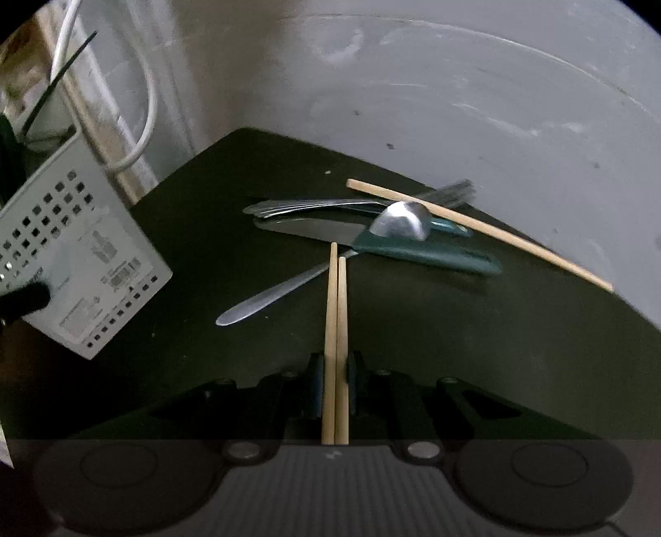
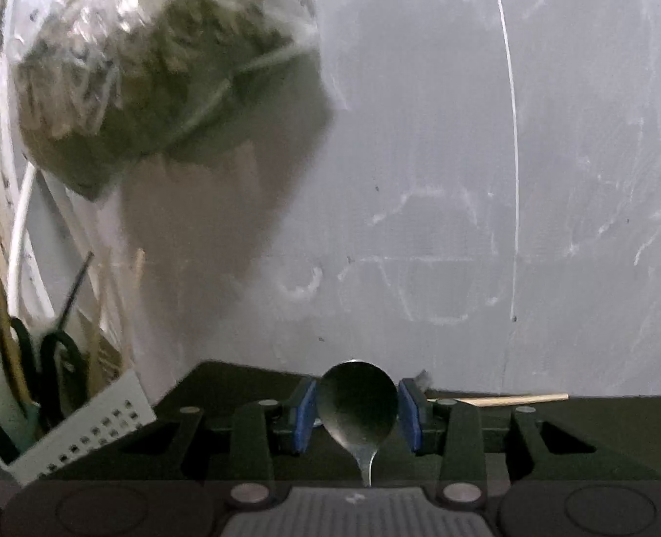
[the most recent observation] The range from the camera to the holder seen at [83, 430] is 0.15 m.
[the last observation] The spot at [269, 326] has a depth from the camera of 0.39 m.
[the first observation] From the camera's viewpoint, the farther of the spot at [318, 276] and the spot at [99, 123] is the spot at [99, 123].
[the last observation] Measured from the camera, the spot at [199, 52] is 0.20 m away.
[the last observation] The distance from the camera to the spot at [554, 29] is 0.20 m.
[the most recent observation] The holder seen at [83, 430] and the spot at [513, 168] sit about 0.34 m from each other.
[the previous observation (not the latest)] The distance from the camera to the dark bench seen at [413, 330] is 0.19 m.
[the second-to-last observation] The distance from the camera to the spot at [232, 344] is 0.19 m.
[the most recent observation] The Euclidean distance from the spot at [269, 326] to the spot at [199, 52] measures 0.28 m.
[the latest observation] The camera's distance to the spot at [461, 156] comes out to 0.26 m.
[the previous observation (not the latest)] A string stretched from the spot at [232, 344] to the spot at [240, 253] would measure 0.08 m.
